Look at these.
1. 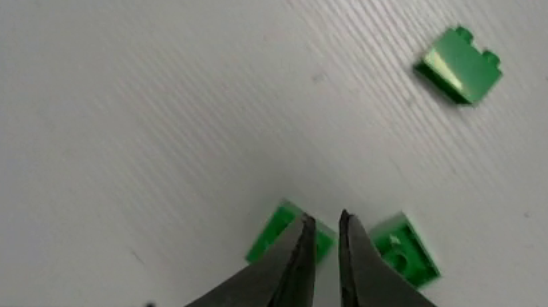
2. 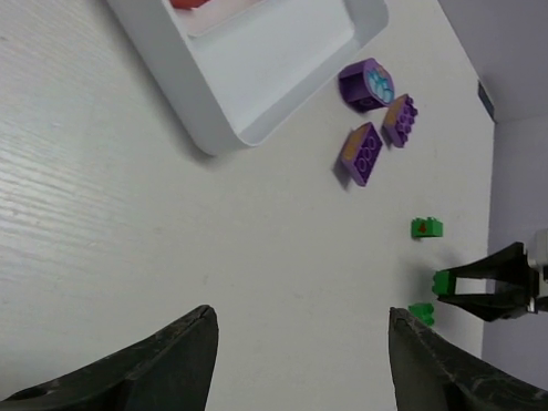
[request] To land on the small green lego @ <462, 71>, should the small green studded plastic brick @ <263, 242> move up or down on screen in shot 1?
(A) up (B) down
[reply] A
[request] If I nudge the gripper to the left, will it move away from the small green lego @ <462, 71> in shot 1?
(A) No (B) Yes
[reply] B
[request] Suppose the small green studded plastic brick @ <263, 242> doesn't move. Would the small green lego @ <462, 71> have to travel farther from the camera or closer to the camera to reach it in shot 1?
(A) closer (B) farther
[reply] A
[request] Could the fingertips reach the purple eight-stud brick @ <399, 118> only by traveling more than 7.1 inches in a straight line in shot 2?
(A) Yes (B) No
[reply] A
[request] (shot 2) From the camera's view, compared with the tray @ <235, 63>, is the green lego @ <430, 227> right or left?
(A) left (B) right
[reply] B
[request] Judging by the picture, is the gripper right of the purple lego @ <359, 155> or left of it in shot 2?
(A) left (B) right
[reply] A
